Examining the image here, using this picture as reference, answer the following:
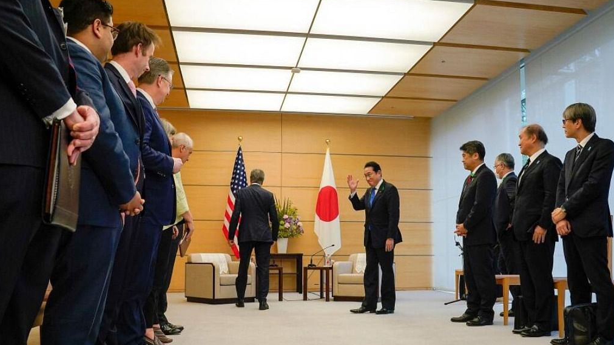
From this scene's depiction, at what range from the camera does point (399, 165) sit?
10.5 m

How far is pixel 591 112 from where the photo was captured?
13.1 feet

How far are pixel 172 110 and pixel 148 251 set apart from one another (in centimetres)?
752

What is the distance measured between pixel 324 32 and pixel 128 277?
437cm

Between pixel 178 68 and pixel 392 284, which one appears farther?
pixel 178 68

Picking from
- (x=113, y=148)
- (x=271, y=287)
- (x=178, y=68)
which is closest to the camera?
(x=113, y=148)

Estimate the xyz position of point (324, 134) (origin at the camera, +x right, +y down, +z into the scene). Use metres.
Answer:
(0.31, -0.67, 10.38)

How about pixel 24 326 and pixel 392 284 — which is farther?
pixel 392 284

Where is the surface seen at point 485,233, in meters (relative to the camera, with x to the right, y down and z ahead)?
(1.62, 0.55, 5.30)

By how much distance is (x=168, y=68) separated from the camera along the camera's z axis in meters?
3.25

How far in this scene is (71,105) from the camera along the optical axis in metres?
1.18

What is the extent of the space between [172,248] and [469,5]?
142 inches

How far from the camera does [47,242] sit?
1.21 metres

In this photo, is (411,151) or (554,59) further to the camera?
(411,151)

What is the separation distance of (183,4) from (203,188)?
4.61 m

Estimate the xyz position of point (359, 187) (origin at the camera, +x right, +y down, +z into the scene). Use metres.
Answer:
(0.91, 0.25, 10.15)

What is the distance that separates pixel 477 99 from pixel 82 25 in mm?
7663

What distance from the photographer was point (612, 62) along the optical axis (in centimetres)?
566

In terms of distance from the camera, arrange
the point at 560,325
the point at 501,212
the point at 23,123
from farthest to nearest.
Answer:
1. the point at 501,212
2. the point at 560,325
3. the point at 23,123

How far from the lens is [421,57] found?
723 centimetres

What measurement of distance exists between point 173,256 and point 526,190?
2821mm

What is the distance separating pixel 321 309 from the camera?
261 inches

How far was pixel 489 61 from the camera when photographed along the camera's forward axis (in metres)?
7.40
